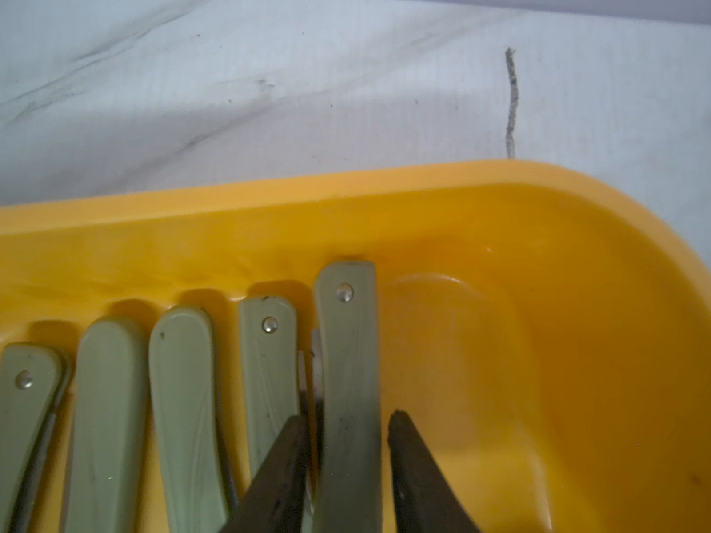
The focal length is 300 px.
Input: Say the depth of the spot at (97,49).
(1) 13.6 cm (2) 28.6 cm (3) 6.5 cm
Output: 1
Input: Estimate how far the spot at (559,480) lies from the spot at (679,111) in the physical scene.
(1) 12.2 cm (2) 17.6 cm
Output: 2
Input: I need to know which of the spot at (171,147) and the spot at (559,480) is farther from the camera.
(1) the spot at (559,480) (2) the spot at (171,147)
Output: 2
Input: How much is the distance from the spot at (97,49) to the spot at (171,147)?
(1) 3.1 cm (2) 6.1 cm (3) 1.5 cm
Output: 2
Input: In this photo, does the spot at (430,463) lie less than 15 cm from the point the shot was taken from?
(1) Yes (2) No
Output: 1
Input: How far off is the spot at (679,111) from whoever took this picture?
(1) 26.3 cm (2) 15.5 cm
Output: 2
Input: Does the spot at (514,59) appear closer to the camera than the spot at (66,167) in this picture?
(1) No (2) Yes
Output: 1
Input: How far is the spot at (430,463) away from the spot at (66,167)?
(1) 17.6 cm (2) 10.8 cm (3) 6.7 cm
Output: 1
